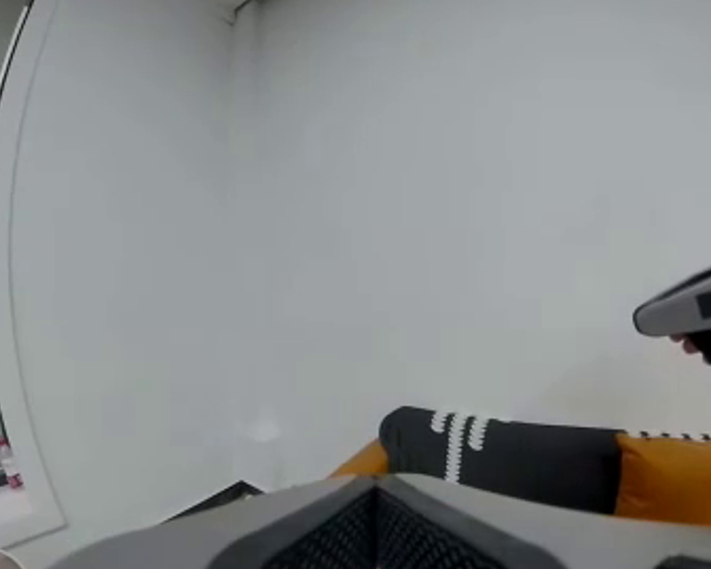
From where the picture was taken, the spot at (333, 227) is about 116.8 centimeters away.
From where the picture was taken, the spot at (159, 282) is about 112.6 centimeters away.
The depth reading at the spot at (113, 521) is 81.6 centimeters.
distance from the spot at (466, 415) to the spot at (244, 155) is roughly 143.4 centimeters
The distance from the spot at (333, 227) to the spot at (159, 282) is 70.6 centimeters.
